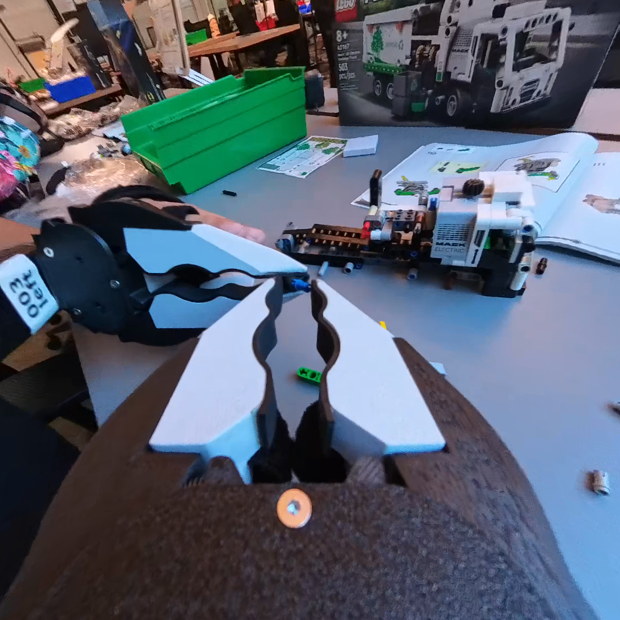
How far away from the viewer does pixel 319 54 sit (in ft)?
14.136

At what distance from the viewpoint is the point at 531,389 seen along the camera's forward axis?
175mm

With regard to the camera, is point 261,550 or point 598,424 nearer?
point 261,550

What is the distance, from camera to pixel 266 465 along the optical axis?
16.6 cm

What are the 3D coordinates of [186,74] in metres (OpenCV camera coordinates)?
(-0.411, -0.775, 0.923)

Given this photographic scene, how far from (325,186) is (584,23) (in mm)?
314

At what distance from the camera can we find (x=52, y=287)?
0.172 metres

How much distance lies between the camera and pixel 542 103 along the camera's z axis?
379 mm

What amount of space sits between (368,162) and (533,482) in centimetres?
41.2

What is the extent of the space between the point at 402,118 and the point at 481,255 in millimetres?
399

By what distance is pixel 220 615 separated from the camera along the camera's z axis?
0.038 metres

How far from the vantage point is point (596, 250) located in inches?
9.01

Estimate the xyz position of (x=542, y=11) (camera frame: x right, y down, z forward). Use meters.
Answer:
(0.258, -0.333, 0.330)

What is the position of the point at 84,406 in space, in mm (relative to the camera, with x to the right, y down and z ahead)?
(-477, 201, 578)

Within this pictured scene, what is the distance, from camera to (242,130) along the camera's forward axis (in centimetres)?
46.8

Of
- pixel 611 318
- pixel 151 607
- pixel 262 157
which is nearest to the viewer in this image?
pixel 151 607

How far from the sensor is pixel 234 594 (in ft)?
0.131

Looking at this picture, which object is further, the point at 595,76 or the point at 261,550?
the point at 595,76

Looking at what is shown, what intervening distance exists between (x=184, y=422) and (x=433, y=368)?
6.9cm

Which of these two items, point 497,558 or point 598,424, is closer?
point 497,558

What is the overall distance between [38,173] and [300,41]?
11.083 feet

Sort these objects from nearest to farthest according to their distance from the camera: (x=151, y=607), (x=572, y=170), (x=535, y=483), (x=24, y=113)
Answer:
(x=151, y=607) → (x=535, y=483) → (x=572, y=170) → (x=24, y=113)

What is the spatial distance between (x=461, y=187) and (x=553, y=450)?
177 millimetres
